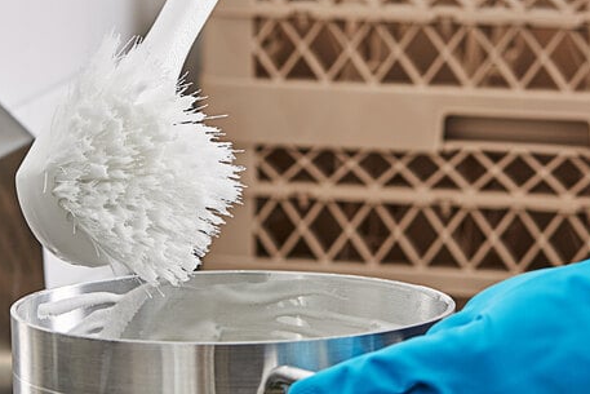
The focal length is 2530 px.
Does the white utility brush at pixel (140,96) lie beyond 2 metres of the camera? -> No.
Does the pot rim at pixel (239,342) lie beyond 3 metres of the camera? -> No.
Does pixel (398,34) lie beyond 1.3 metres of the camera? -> Yes.
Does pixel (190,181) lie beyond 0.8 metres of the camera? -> Yes.
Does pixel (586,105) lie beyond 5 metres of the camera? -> No.
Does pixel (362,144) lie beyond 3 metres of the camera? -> No.
